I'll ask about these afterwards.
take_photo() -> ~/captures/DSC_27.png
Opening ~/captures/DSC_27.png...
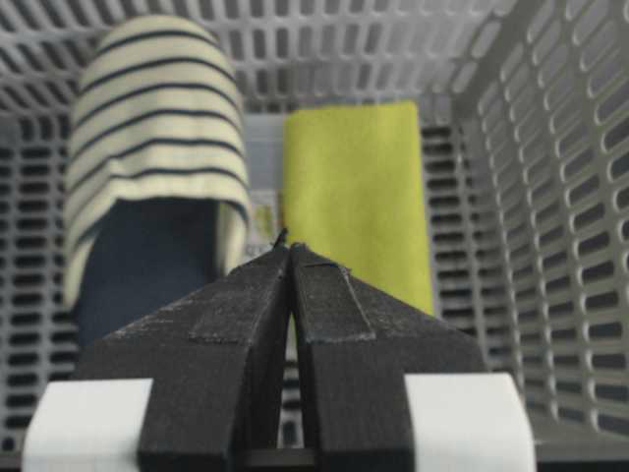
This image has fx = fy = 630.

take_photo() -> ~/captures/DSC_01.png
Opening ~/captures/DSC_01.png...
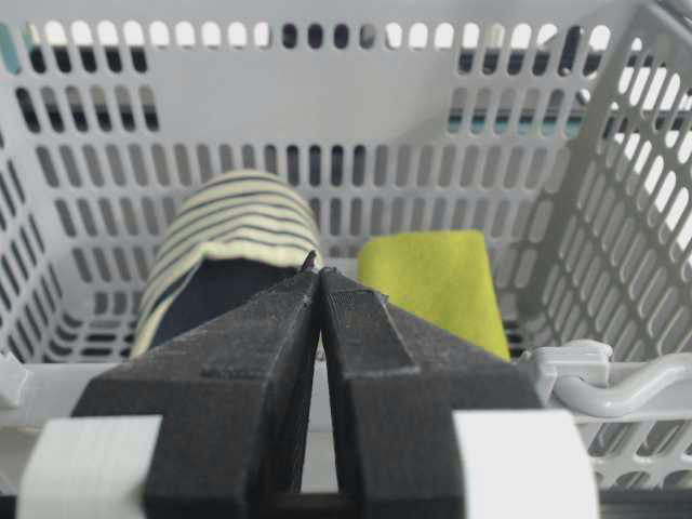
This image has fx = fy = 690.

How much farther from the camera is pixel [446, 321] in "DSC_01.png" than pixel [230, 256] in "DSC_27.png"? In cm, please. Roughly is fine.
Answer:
6 cm
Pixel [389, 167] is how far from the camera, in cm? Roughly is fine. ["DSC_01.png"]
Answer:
approximately 49 cm
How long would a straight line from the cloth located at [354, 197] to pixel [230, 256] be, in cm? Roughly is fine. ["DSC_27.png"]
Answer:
approximately 8 cm
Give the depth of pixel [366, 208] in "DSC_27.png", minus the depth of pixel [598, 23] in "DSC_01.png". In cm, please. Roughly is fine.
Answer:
-6 cm
